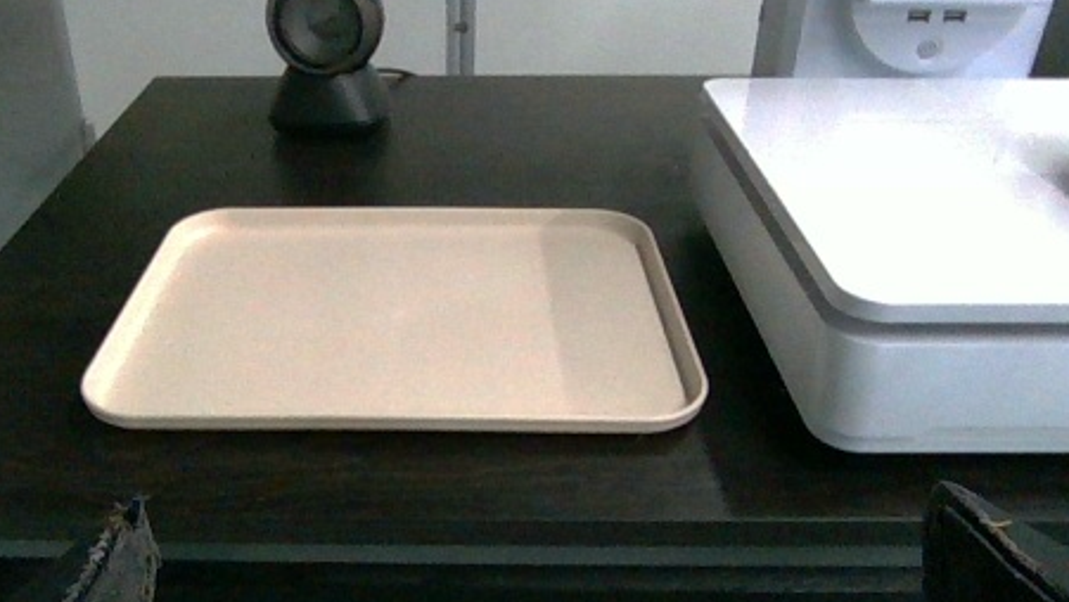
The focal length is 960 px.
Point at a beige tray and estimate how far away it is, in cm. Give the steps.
Location: (470, 318)
Edges: (117, 319), (683, 319)
Apparent span = 683 − 117 = 566 px
Actual span ≈ 30.1 cm
Distance = focal length × actual span / apparent span = 960 × 30.1 / 566 = 51.1 cm
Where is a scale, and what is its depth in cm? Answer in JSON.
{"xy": [887, 318], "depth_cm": 37.5}
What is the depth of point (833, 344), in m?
0.391
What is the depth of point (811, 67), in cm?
68.8
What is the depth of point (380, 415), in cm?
43.5
